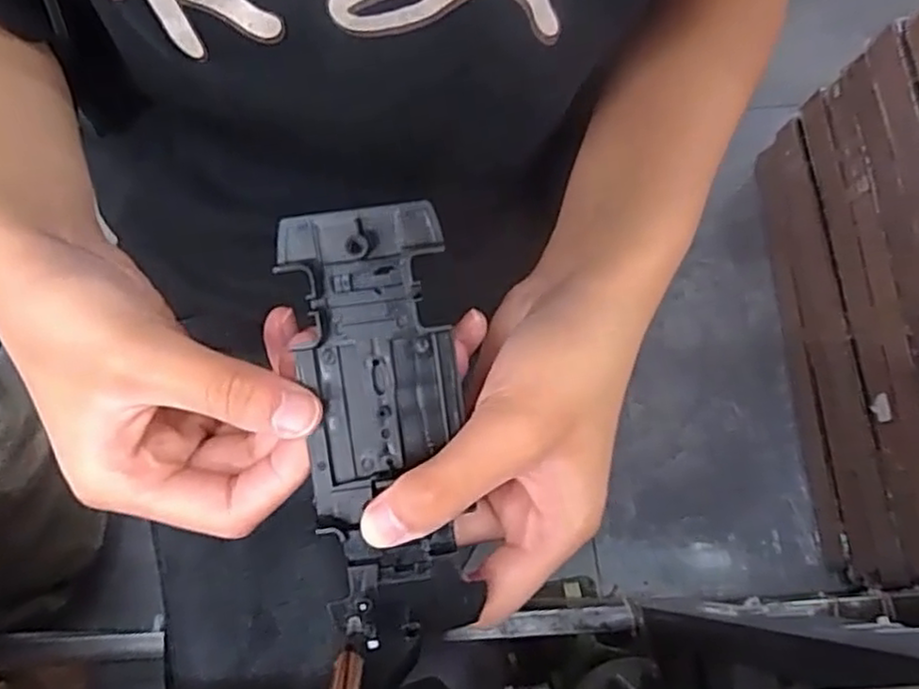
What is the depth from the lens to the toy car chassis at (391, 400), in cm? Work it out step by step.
Edge pixels: (357, 207), (409, 637)
True size across the view ≈ 12.9 cm
Size in pixels = sqrt((409 - 357)^2 + (637 - 207)^2) = 433 px
Focal length ≈ 700 px
Distance = focal length * true size / size in pixels = 700 * 12.9 / 433 = 20.9 cm
